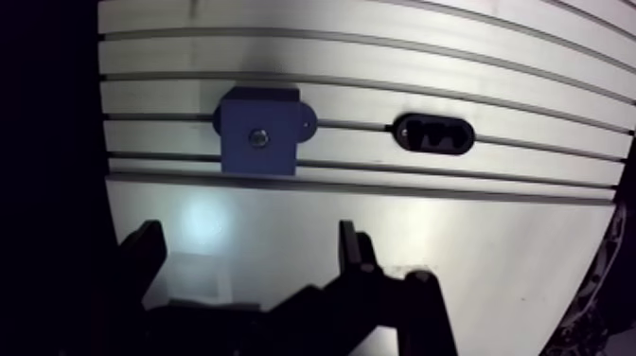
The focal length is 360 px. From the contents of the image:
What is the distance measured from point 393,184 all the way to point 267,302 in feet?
0.808

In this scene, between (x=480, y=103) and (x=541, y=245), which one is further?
(x=541, y=245)

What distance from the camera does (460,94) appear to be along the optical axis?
1.325 ft

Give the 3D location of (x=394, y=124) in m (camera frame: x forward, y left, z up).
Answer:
(0.410, -0.093, 0.073)

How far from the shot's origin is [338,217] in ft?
1.473

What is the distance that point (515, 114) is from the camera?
410 millimetres

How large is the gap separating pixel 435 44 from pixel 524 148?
0.632ft

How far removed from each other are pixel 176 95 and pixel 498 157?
41.0 centimetres

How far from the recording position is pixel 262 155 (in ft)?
1.149

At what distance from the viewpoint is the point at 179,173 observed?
1.409ft

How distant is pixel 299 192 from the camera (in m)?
0.434

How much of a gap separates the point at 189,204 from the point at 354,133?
219 mm

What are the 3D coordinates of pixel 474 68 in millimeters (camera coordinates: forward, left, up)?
(385, -191, 142)

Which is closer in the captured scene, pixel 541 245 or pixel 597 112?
pixel 597 112

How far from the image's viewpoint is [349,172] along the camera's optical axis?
17.28 inches

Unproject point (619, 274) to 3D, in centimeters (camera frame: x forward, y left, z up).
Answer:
(52.1, -61.3, -17.3)

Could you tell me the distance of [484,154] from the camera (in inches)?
17.03

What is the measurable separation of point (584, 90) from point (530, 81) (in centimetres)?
10.5

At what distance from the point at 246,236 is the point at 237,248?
24mm

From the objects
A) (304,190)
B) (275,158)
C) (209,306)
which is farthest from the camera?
(209,306)

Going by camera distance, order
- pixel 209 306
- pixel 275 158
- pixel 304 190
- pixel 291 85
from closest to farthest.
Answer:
pixel 275 158, pixel 291 85, pixel 304 190, pixel 209 306

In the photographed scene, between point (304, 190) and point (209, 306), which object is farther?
point (209, 306)

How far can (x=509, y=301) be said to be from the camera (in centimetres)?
53.5
